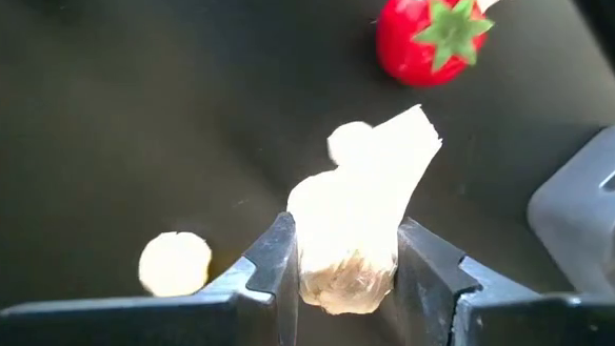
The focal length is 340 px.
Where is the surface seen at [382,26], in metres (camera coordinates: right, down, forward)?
(0.048, -0.093, 0.215)

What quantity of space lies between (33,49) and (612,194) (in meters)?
0.401

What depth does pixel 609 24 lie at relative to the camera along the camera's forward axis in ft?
0.903

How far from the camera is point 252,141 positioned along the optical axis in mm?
254

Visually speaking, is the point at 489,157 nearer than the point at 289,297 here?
No

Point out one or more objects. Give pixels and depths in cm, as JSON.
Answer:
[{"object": "garlic bulb", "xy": [346, 227], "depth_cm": 9.5}]

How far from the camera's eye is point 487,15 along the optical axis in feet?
0.874

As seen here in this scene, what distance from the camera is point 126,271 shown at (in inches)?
9.98

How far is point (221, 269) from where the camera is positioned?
26.4 centimetres

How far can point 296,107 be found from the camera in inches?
10.03

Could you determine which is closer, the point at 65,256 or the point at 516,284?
the point at 516,284

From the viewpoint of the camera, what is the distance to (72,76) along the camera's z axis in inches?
9.06

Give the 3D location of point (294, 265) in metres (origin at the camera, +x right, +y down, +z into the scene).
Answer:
(-0.003, 0.019, 0.071)

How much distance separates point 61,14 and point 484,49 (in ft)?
1.006

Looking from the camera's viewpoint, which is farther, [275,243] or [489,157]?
[489,157]

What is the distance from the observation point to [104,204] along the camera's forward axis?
0.245 m

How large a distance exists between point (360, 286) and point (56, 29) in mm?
254

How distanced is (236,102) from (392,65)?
0.111 meters
